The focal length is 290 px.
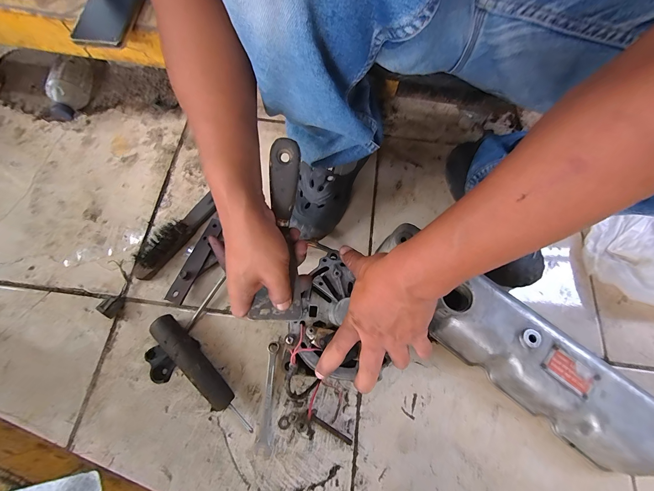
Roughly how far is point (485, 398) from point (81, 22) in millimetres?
865

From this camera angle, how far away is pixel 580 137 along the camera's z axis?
15.2 centimetres

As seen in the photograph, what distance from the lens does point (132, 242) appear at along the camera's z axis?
0.510 meters

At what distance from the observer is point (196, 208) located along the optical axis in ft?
1.710

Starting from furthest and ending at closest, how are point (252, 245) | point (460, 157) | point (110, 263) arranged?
point (460, 157) → point (110, 263) → point (252, 245)

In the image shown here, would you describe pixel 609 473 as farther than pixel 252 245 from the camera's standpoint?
Yes

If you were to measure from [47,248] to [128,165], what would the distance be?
20.0cm

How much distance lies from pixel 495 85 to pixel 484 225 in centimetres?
29.9

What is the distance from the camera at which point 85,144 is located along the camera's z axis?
0.577 metres

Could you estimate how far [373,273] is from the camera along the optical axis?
0.888 feet

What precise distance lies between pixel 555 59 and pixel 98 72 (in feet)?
2.623

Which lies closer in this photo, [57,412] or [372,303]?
[372,303]

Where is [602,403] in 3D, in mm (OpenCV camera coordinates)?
(366, 210, 382)

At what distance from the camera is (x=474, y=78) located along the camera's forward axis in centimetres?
39.2

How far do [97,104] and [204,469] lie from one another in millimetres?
710

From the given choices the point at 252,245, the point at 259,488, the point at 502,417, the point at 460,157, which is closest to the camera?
the point at 252,245

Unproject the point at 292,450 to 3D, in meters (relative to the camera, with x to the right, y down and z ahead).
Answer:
(-0.050, 0.295, 0.413)

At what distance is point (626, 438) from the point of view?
0.371m

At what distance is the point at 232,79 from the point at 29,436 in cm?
43.3

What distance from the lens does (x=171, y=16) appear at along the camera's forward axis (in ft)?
0.776

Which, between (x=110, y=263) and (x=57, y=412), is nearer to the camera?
(x=57, y=412)

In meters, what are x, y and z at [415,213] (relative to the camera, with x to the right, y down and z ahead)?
(0.172, -0.061, 0.556)

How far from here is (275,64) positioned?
0.226 metres
